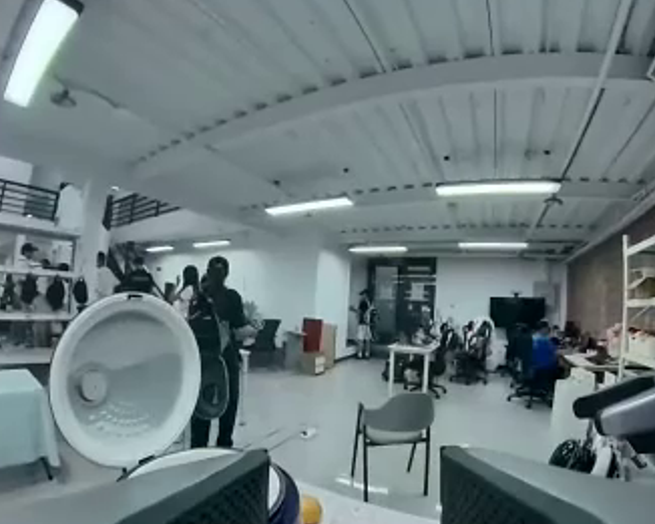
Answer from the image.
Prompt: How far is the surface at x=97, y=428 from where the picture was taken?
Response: around 34.5 cm

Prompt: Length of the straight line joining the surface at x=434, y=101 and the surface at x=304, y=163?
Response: around 169.2 cm

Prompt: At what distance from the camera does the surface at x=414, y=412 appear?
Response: around 168.0 cm

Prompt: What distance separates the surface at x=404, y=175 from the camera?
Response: around 366.8 cm

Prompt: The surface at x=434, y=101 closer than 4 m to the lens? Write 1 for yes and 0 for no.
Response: 1

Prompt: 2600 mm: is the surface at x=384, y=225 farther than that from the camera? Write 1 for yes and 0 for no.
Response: 1

